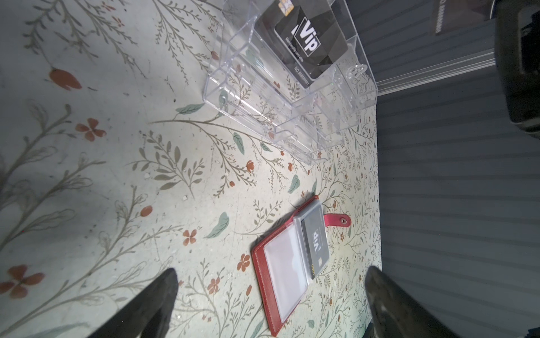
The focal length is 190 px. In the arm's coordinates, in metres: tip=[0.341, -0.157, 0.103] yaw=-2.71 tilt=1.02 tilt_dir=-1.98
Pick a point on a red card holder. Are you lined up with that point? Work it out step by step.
Red card holder: at (334, 220)
Where the gripper would land, going straight down: (186, 247)
Offset right in the image ≈ 0.245 m
Offset up in the image ≈ -0.002 m
Image right, in the arm's axes = (cos(yaw), sin(yaw)) = (cos(-2.71), sin(-2.71)) = (-0.908, -0.418)
Image up, in the arm's axes = (-sin(yaw), cos(yaw)) = (0.418, -0.908)
Move = offset right × image right + offset up × image up = 0.245 × (-0.908, -0.418) + (-0.002) × (0.418, -0.908) = (-0.223, -0.101) m
Target = tip + move = (0.341, -0.157) + (-0.223, -0.101) = (0.118, -0.258) m
Length of the move = √((-0.223)² + (-0.101)²) = 0.245 m
Lined up (within 0.02 m)? 0.245 ≥ 0.02, so no
